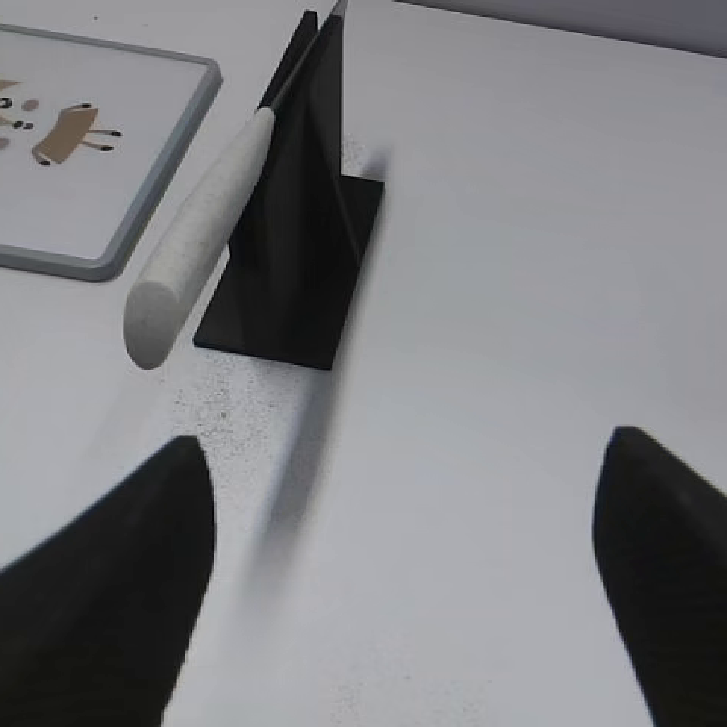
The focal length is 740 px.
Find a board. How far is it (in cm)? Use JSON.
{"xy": [56, 158], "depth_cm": 48.5}
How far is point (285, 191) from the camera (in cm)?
35.4
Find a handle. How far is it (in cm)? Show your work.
Pixel: (161, 302)
Edge pixels: (173, 221), (223, 247)
Apparent size = sqrt((223 - 173)^2 + (247 - 221)^2) = 56 px
Actual size ≈ 1.9 cm
Depth = focal length * actual size / apparent size = 740 * 1.9 / 56 = 25.1 cm
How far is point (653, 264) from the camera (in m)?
0.48
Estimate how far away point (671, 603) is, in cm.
9.4
